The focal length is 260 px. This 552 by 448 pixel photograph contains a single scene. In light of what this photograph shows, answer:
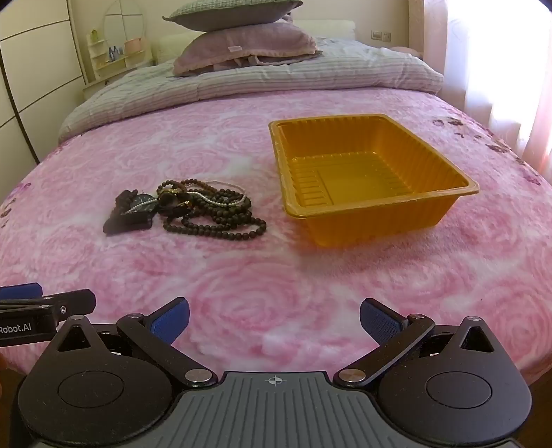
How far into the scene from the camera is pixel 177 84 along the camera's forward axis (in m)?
0.72

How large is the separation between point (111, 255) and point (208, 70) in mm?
725

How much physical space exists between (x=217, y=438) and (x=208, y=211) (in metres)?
0.30

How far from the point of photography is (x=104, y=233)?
319mm

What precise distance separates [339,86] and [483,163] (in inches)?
20.91

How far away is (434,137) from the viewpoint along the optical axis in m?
0.46

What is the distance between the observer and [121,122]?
0.75 metres

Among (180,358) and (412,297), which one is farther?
(412,297)

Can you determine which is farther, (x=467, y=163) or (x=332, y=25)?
(x=332, y=25)

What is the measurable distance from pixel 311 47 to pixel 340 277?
2.582 ft

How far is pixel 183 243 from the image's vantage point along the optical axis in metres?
0.29

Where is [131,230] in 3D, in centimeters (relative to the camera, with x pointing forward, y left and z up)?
(31.9, 19.7, -0.8)

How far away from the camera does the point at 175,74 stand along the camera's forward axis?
740 millimetres

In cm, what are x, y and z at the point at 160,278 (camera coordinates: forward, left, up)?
(24.7, 11.9, -5.5)

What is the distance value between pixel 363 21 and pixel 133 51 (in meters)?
1.87

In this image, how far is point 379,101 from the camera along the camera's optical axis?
2.161 feet

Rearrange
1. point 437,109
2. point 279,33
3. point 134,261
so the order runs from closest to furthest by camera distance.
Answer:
point 134,261 → point 437,109 → point 279,33

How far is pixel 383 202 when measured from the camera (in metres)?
0.22

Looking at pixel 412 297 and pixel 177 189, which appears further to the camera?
pixel 177 189

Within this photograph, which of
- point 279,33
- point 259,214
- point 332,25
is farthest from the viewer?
point 332,25

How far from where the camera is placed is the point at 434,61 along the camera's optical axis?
1282 mm

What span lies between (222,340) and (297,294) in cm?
7.5

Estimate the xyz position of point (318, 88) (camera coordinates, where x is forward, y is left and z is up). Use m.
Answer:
(0.750, -0.133, 0.435)
